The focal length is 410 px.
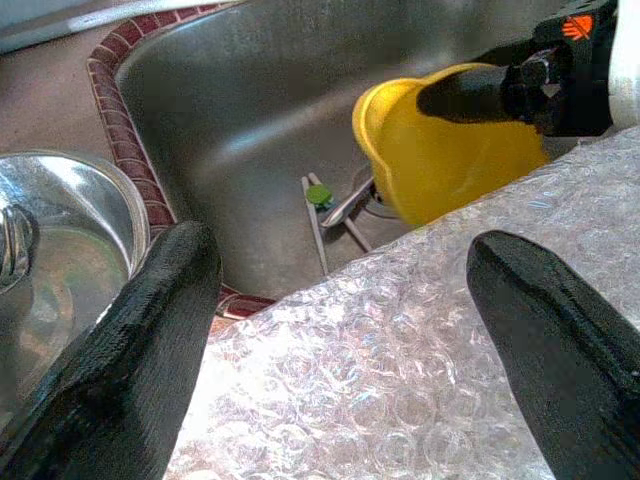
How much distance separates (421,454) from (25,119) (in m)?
0.302

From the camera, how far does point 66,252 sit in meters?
0.184

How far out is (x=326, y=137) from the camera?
45.2cm

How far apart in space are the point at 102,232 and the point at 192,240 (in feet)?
0.388

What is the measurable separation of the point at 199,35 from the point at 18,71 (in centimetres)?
14.3

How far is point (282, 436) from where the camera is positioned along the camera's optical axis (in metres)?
0.097

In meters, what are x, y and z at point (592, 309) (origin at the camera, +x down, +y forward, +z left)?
(0.012, 0.068, -0.045)

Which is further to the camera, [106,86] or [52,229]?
[106,86]

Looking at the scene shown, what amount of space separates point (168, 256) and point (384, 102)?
0.202 meters

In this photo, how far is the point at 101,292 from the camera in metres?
0.169

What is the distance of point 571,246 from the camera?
0.391 ft

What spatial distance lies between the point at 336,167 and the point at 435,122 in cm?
16.9

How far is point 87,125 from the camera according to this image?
0.820 feet

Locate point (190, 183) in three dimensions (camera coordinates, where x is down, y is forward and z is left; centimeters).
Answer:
(-5.4, 39.6, 13.2)

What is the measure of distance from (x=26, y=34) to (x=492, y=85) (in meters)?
0.353

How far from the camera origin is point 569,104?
0.193m

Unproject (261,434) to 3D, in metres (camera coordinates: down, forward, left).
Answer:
(0.047, 0.097, 0.015)

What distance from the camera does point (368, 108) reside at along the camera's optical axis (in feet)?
0.807

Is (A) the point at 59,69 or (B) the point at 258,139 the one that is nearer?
(A) the point at 59,69

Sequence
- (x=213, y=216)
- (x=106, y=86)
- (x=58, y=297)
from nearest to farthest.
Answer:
(x=58, y=297) → (x=106, y=86) → (x=213, y=216)

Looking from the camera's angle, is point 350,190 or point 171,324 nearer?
point 171,324

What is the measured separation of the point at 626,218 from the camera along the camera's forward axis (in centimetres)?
12.3

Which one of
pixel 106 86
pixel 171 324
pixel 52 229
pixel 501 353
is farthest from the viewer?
pixel 106 86
